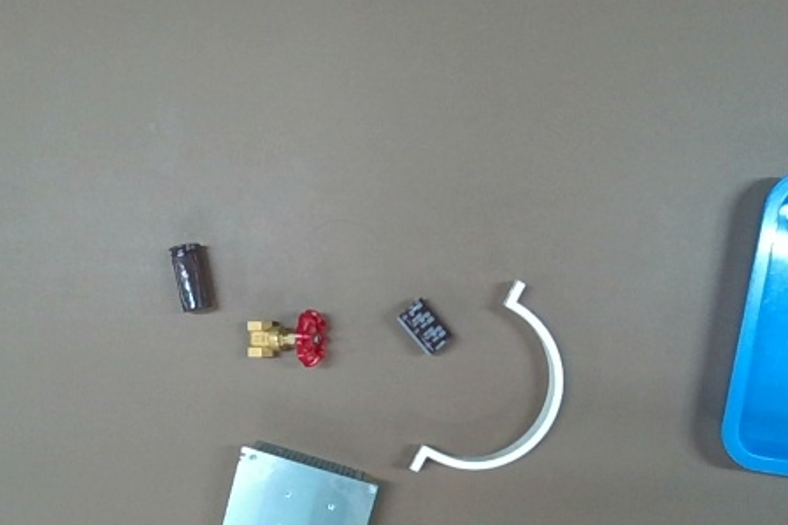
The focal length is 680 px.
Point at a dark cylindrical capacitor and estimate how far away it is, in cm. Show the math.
Location: (190, 276)
Edge pixels: (187, 245), (200, 312)
Size in pixels = √((200 - 187)² + (312 - 245)²) = 68 px
True size ≈ 6.3 cm
Depth = focal length × true size / size in pixels = 680 × 6.3 / 68 = 63.0 cm
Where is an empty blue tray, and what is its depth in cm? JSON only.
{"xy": [760, 385], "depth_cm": 61.5}
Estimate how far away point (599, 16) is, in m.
0.603
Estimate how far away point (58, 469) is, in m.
0.683
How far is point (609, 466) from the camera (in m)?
0.636
